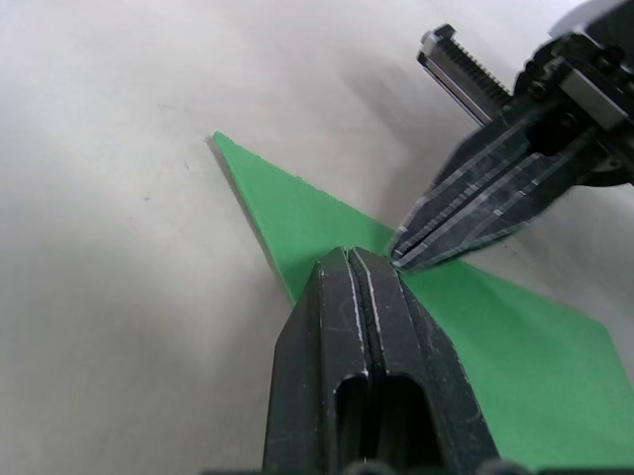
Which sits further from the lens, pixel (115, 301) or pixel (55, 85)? Pixel (55, 85)
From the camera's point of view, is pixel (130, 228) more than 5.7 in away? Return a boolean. False
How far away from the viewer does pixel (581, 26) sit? 4.5 in
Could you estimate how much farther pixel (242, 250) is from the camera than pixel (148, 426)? 1.0 in
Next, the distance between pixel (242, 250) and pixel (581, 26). 4.7 in
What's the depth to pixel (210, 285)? 3.6 in
